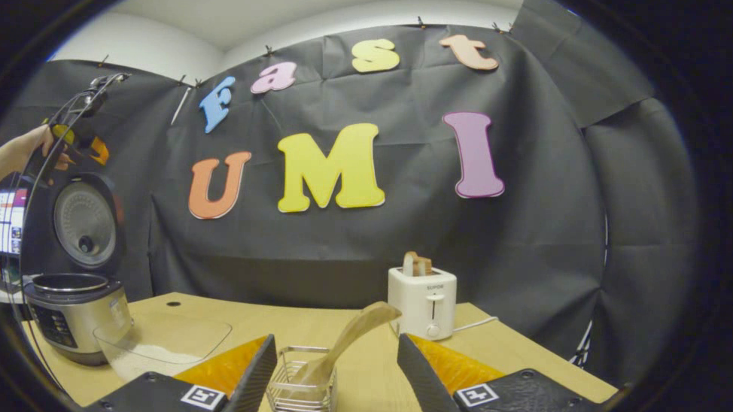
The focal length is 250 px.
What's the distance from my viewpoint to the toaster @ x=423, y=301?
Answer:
0.451 m.
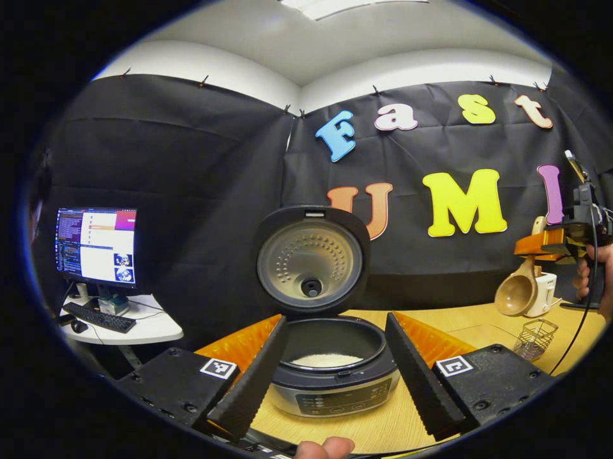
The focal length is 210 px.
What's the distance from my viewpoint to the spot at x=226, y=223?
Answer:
0.923 m.
